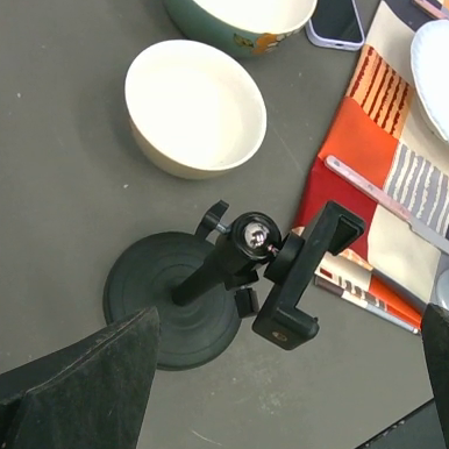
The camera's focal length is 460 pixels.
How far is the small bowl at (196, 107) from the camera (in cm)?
37.9
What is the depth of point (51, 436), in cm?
8.4
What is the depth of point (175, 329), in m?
0.36
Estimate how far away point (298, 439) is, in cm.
38.9
